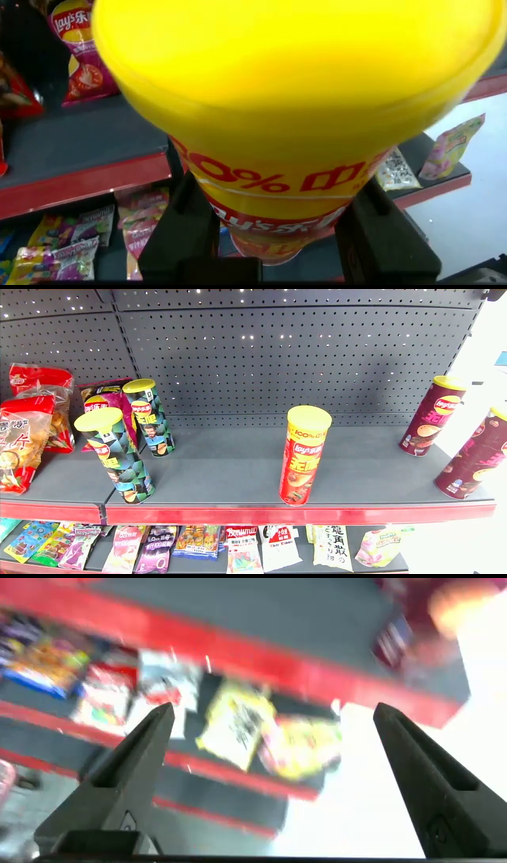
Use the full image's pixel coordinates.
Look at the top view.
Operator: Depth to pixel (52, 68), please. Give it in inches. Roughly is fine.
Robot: 20 inches
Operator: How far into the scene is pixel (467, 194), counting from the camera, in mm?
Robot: 1455 millimetres
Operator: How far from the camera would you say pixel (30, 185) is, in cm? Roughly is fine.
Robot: 34 centimetres
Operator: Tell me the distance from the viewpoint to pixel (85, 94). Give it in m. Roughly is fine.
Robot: 0.45 metres
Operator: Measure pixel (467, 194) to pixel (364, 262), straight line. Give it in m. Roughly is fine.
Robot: 1.83 metres
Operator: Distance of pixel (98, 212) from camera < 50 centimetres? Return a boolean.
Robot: False
